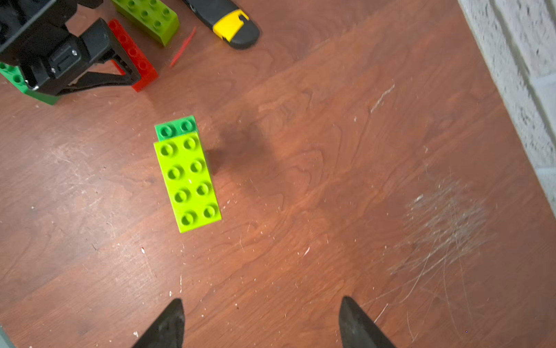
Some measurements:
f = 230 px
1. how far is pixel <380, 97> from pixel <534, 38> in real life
About 8.3 inches
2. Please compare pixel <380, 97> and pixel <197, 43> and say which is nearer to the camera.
Pixel <197, 43>
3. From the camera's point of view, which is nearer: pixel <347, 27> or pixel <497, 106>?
Pixel <347, 27>
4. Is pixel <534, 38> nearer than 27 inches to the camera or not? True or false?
True
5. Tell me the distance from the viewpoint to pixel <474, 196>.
About 14.8 inches
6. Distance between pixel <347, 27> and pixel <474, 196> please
About 12.0 inches
